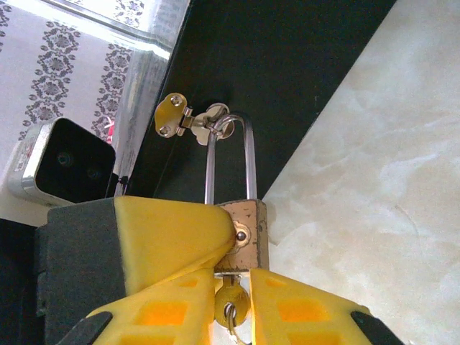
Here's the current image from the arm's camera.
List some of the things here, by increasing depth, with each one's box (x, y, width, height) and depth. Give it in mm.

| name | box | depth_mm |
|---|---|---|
| metal hasp latch | [155, 93, 79, 53] | 126 |
| silver black camera | [7, 118, 108, 88] | 144 |

